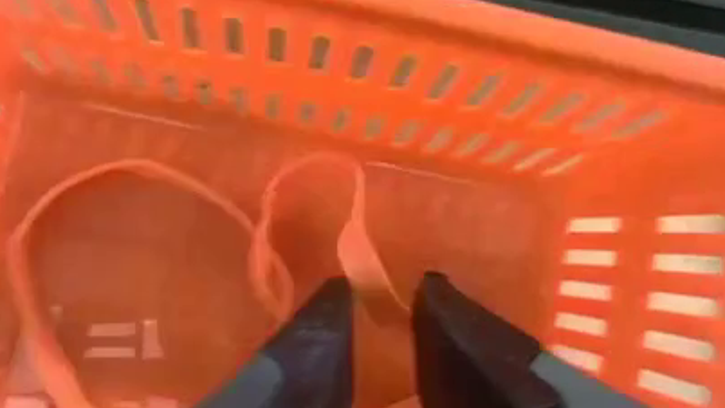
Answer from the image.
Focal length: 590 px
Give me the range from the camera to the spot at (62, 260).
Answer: 12.3 cm or so.
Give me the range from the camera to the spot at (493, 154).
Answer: 12.6 cm or so.
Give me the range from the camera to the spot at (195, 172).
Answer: 12.7 cm or so.
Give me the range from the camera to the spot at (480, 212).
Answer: 13.6 cm or so.
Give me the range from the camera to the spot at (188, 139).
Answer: 12.7 cm or so.
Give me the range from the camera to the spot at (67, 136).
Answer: 12.4 cm or so.
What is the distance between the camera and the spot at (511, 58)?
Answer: I'd say 8.8 cm.
